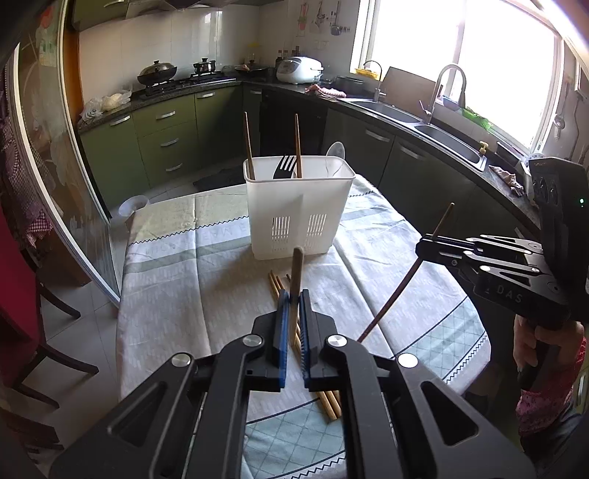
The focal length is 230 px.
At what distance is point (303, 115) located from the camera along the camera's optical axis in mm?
1173

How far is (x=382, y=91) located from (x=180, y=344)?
5.323ft

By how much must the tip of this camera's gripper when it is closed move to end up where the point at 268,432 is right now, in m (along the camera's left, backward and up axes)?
(0.029, -0.070, -0.195)

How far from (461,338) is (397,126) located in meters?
0.859

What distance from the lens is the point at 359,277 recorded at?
0.369 m

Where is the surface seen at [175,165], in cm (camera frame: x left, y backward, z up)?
(93.1, -156.3, 60.4)

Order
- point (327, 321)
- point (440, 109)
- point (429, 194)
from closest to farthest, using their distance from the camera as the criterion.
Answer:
1. point (327, 321)
2. point (429, 194)
3. point (440, 109)

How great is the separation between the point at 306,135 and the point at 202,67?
3.713 ft

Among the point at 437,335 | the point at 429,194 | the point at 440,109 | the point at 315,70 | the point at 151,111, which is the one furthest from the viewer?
the point at 315,70

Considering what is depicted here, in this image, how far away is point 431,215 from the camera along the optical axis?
860 mm

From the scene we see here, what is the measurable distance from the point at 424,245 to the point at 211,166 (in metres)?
1.943

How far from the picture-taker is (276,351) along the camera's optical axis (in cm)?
7.7

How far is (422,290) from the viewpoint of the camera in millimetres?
360

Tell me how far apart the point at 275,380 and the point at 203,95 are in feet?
5.845

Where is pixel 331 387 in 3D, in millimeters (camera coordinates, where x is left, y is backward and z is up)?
(-14, -70, -53)

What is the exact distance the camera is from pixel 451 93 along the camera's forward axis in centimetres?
94.1

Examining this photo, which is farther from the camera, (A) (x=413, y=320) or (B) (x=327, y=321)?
(A) (x=413, y=320)

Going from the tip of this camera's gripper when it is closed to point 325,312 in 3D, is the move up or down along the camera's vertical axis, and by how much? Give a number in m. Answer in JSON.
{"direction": "down", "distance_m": 0.070}

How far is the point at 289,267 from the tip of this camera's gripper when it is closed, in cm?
24.2

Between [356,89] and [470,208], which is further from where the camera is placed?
[356,89]

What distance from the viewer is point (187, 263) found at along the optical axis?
359 mm

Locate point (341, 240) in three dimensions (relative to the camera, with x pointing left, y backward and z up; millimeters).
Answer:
(-93, -425, 2)

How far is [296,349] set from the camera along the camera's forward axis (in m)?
0.281

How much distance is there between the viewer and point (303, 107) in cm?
114.1

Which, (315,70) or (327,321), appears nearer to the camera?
(327,321)

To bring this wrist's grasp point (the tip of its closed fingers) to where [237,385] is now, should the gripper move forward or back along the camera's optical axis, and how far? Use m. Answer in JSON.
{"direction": "back", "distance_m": 0.072}

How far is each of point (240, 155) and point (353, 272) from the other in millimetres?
1865
